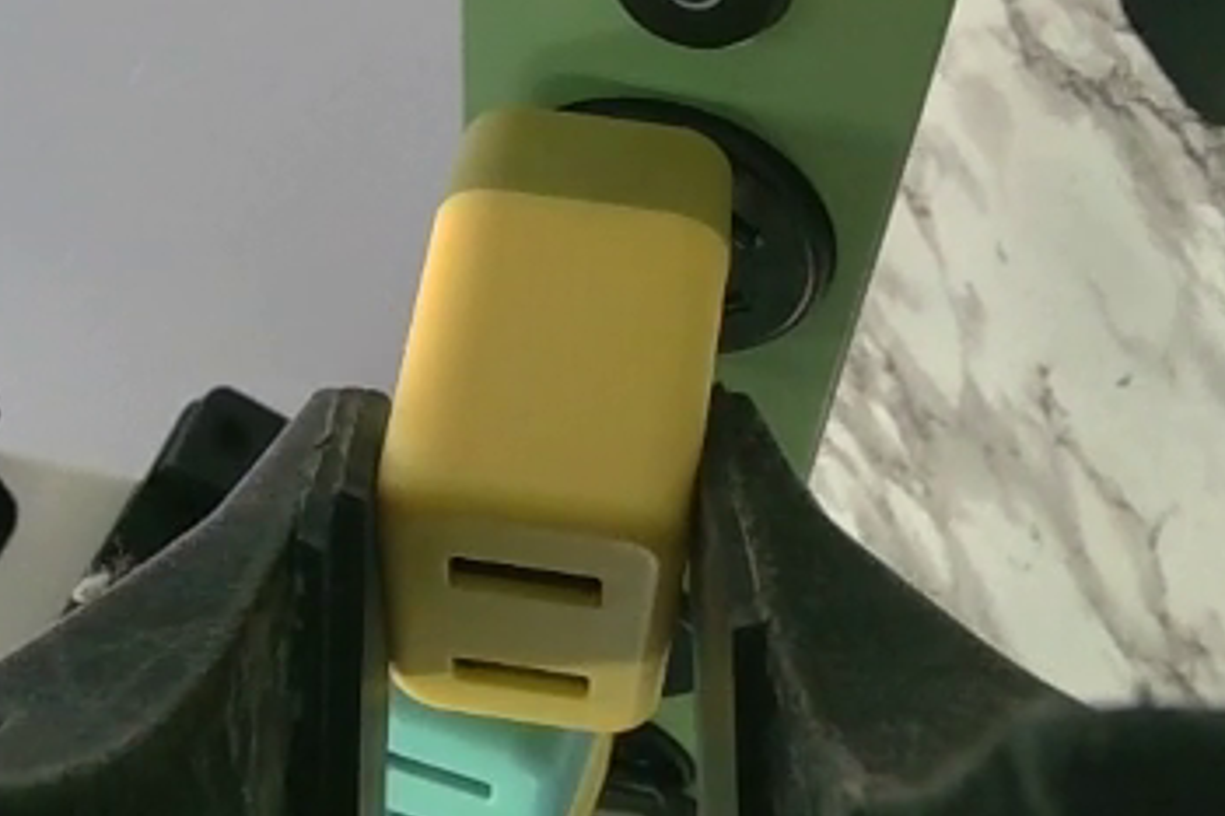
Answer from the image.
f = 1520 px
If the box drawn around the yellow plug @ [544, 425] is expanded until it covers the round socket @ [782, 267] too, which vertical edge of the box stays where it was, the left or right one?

left

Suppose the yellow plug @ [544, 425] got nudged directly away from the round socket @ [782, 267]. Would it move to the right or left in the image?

left

